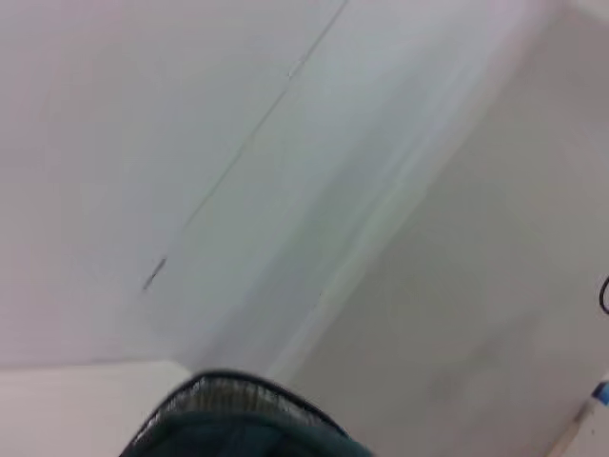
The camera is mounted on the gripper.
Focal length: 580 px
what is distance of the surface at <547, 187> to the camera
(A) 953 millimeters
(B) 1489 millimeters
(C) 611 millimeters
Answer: B
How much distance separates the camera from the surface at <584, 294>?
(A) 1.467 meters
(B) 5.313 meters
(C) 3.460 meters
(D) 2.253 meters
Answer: A
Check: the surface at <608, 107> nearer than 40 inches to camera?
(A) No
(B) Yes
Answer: A
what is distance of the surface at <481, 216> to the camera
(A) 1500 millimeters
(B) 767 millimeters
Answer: A
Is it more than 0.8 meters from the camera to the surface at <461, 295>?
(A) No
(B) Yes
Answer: B
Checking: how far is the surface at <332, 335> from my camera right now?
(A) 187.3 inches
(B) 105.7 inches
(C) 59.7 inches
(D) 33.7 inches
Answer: C
